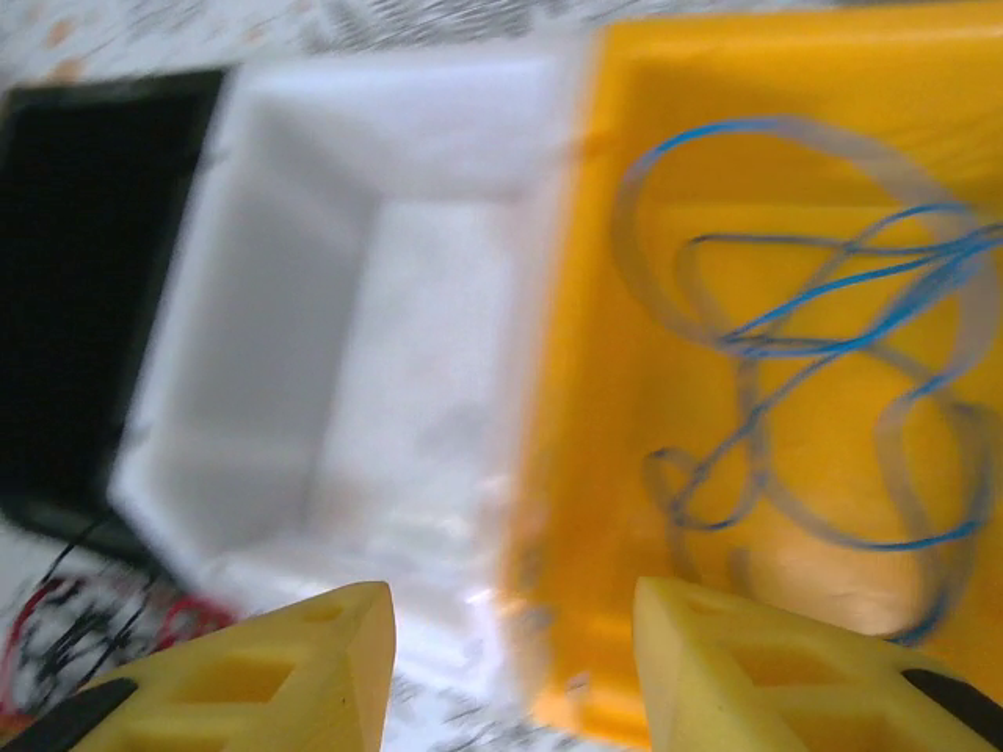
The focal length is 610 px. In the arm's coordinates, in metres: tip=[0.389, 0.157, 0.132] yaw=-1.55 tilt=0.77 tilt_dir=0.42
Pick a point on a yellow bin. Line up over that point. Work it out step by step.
Yellow bin: at (572, 470)
Spot straight below the gripper: (635, 568)
Gap right in the picture ≈ -0.001 m
Gap up in the picture ≈ 0.025 m
Picture right, in the arm's axes = (cos(yaw), sin(yaw)) = (cos(-1.55), sin(-1.55)) = (0.021, -1.000)
Picture up, in the arm's axes = (-sin(yaw), cos(yaw)) = (1.000, 0.021)
Move = gap right × picture right + gap up × picture up = -0.001 × (0.021, -1.000) + 0.025 × (1.000, 0.021) = (0.025, 0.002) m
New position = tip + move = (0.389, 0.157) + (0.025, 0.002) = (0.414, 0.159) m
Distance to move = √(0.025² + 0.002²) = 0.025 m
Already lined up (within 0.02 m)? 0.025 ≥ 0.02, so no
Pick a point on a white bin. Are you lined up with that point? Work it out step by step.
White bin: at (376, 345)
Spot straight below the gripper: (635, 568)
Gap right in the picture ≈ -0.097 m
Gap up in the picture ≈ 0.086 m
Picture right, in the arm's axes = (cos(yaw), sin(yaw)) = (cos(-1.55), sin(-1.55)) = (0.021, -1.000)
Picture up, in the arm's axes = (-sin(yaw), cos(yaw)) = (1.000, 0.021)
Move = gap right × picture right + gap up × picture up = -0.097 × (0.021, -1.000) + 0.086 × (1.000, 0.021) = (0.084, 0.099) m
New position = tip + move = (0.389, 0.157) + (0.084, 0.099) = (0.473, 0.256) m
Distance to move = √(0.084² + 0.099²) = 0.130 m
Lined up (within 0.02 m)? 0.130 ≥ 0.02, so no
